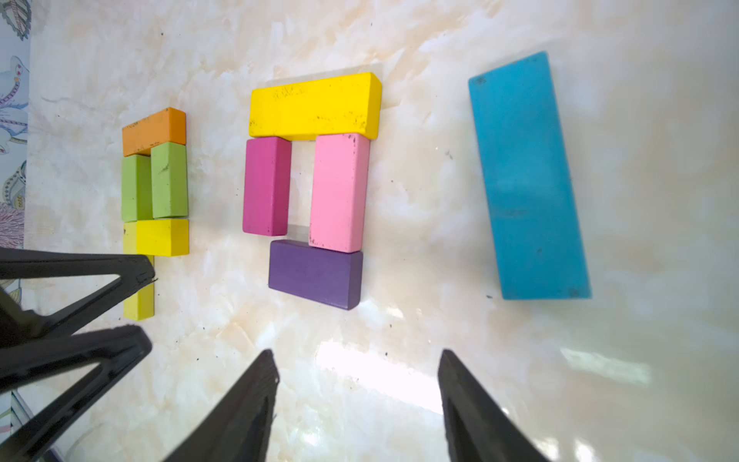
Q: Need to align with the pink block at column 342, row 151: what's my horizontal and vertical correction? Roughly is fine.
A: 0.01 metres left and 0.06 metres up, roughly.
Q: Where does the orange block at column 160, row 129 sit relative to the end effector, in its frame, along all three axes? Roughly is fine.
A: Head 0.18 metres left, 0.06 metres up and 0.18 metres forward.
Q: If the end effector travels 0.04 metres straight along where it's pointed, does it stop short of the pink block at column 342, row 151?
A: Yes
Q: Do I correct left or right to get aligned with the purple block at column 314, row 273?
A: That's left.
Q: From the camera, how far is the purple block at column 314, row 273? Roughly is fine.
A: 0.15 metres from the camera.
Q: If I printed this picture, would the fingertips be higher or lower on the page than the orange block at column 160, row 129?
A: The fingertips are lower in the picture.
